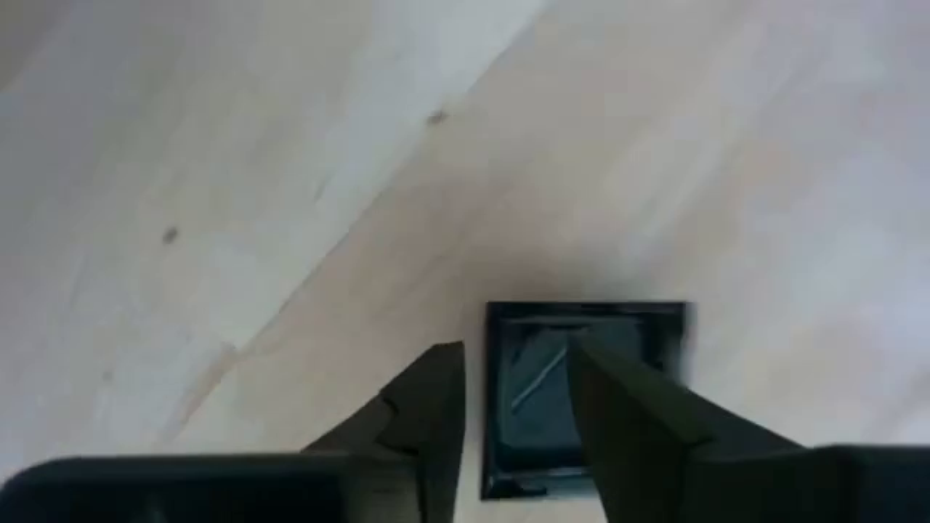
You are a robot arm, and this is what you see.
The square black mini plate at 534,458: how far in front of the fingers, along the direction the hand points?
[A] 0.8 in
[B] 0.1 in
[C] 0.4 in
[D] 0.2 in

[A] 0.8 in

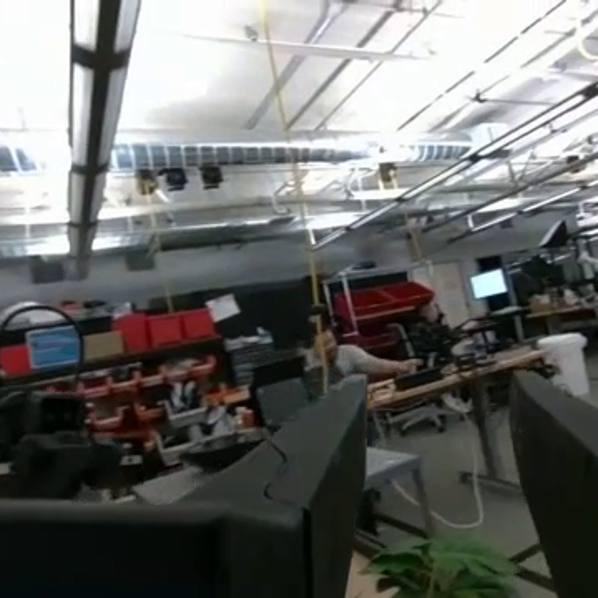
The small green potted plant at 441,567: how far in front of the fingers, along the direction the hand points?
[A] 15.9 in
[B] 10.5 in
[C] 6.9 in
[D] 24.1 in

[C] 6.9 in

